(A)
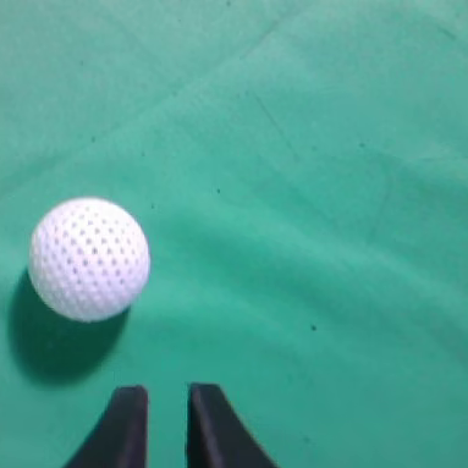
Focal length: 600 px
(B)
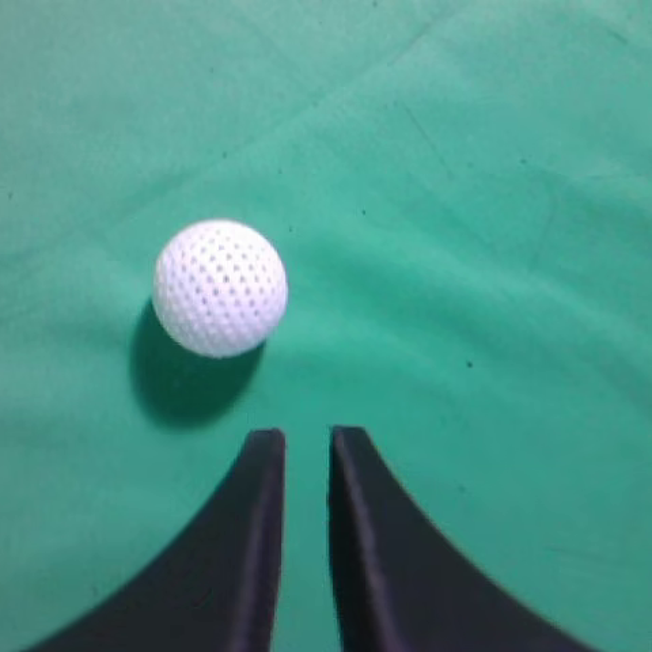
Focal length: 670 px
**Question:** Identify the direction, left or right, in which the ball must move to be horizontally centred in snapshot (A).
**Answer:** right

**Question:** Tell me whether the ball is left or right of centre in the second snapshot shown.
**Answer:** left

